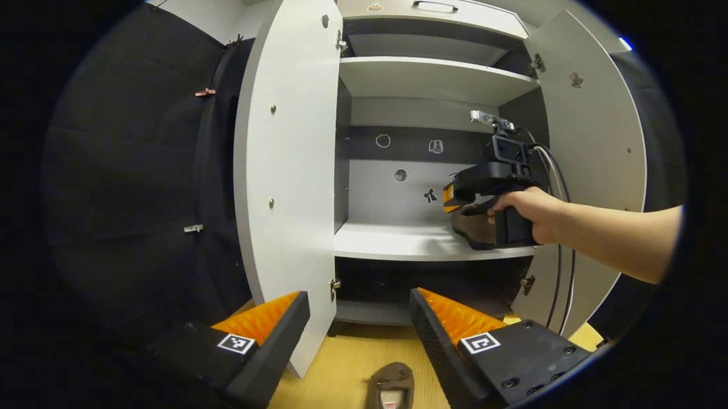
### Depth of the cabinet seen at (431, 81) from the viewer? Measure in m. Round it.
0.46 meters

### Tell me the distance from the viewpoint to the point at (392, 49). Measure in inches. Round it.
20 inches

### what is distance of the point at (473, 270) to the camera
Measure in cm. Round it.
65 centimeters

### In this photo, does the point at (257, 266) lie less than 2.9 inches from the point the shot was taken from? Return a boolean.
False

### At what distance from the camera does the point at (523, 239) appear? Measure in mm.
222 millimeters

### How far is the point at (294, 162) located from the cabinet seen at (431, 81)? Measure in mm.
458 millimeters

